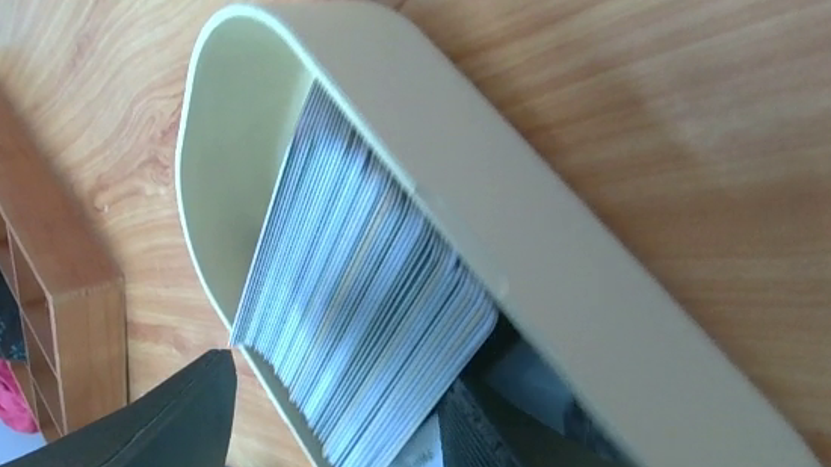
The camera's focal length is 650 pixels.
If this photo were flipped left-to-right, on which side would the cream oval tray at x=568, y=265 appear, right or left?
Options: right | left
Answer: left
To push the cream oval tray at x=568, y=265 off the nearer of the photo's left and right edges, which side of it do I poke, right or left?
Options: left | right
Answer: left
